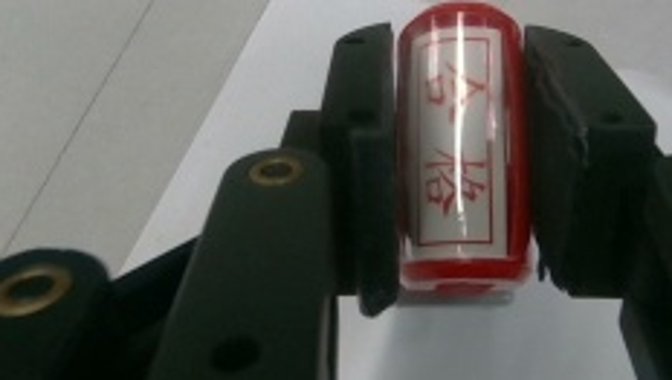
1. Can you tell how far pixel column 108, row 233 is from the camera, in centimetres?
I'd estimate 16.1 cm.
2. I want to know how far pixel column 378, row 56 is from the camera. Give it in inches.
The depth is 4.0 in.
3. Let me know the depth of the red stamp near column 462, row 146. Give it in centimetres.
It's about 9.9 cm away.
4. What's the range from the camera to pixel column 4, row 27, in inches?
It's roughly 7.0 in from the lens.
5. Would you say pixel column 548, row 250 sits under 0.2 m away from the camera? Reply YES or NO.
YES
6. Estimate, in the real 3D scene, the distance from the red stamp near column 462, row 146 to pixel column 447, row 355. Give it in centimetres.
~6.7 cm
